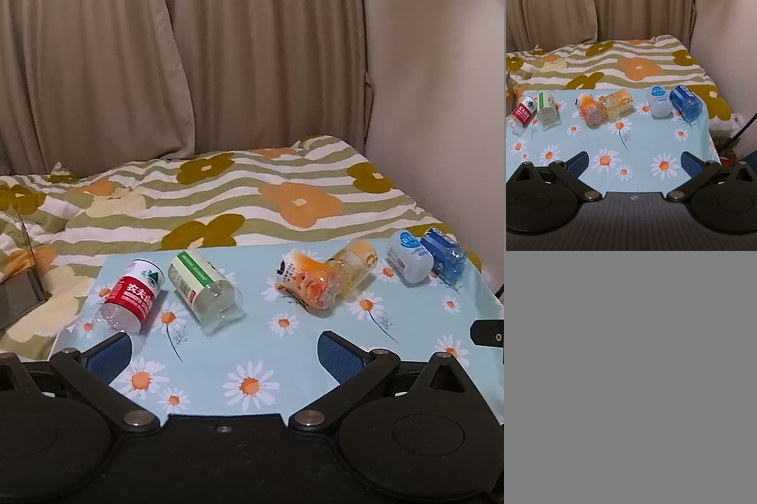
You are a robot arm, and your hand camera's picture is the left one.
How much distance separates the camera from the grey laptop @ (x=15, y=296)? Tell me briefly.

Looks like 64.7 cm.

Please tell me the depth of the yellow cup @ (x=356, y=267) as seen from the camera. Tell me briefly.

About 39.3 cm.

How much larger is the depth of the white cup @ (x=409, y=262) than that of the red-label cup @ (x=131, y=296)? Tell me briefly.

6.2 cm more distance.

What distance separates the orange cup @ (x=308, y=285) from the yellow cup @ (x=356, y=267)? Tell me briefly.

roughly 8.2 cm

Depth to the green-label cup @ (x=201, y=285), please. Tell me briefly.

35.3 cm from the camera.

